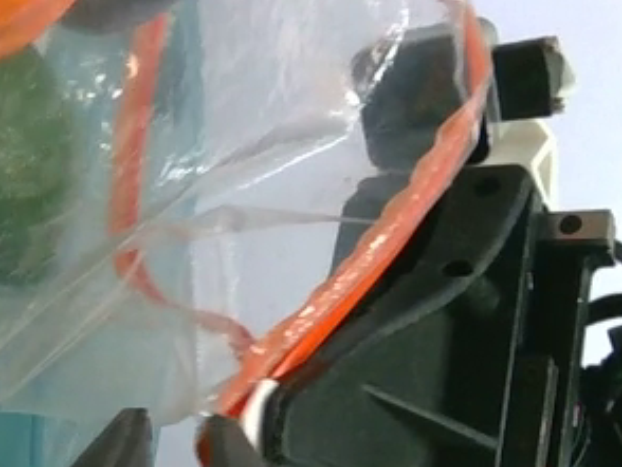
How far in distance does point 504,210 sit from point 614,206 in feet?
2.295

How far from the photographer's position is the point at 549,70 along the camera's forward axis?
265mm

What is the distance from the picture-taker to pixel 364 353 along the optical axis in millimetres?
180

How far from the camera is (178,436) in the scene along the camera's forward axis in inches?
32.68

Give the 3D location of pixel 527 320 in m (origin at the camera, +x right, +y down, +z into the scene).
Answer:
(0.060, 0.025, 0.238)

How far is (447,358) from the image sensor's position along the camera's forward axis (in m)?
0.218

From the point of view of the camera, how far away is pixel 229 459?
0.113 metres

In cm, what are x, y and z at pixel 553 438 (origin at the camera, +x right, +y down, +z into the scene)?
(6.3, 5.4, 22.0)

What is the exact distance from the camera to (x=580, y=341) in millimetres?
235

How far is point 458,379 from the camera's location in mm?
219

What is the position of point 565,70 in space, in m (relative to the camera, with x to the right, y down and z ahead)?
(0.077, -0.049, 0.273)

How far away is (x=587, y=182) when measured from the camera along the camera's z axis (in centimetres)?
88.2

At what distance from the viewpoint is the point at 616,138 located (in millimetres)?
891
